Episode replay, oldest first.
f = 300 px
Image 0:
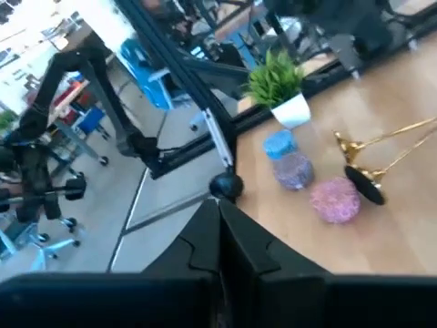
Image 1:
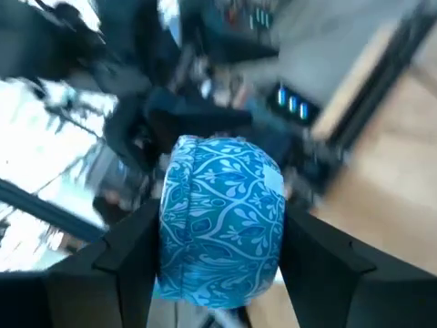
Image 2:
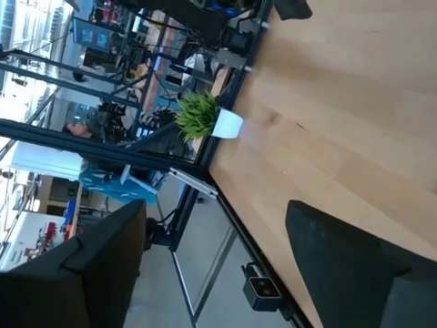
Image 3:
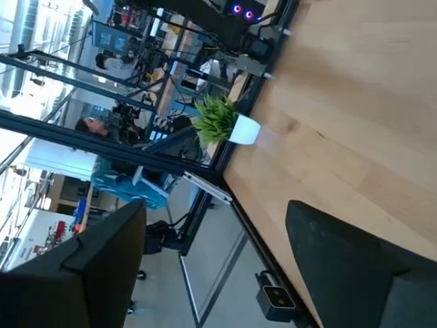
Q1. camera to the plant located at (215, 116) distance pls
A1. 677mm

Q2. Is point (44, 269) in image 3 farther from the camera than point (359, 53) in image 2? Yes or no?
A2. no

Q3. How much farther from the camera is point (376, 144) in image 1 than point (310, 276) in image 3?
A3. 493mm

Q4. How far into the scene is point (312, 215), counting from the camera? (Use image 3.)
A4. 94mm

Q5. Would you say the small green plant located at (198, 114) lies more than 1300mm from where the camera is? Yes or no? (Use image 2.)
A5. no

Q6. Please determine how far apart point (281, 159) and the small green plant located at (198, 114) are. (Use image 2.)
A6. 222mm

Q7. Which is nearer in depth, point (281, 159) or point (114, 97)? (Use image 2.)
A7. point (281, 159)

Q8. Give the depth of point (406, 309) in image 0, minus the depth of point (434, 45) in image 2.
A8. -325mm

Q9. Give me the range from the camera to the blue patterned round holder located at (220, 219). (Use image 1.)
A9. 86mm

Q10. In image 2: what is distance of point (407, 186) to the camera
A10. 356mm

